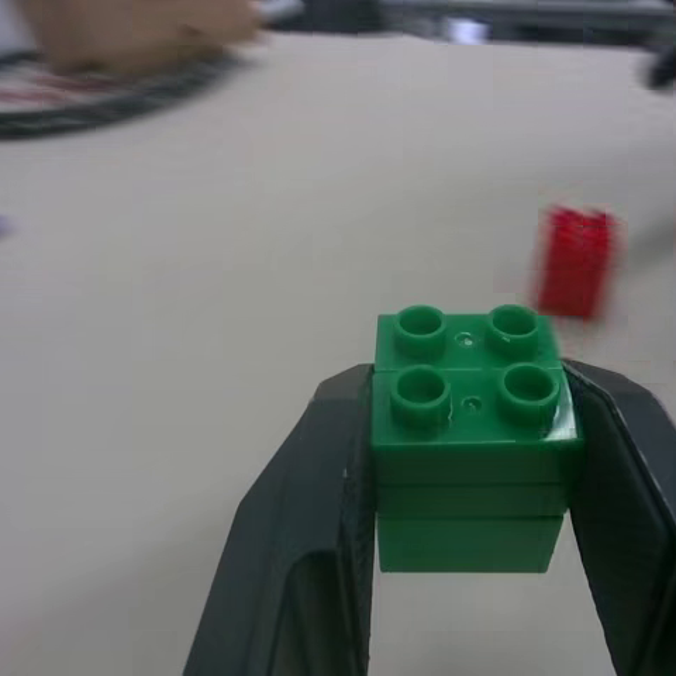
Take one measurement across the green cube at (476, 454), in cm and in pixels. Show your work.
True size ≈ 4.4 cm
Edge pixels: (476, 313), (476, 572)
Size in the image = 572 − 313 = 259 px
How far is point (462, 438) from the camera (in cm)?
7.5
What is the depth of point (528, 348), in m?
0.085
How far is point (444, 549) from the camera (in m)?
0.091
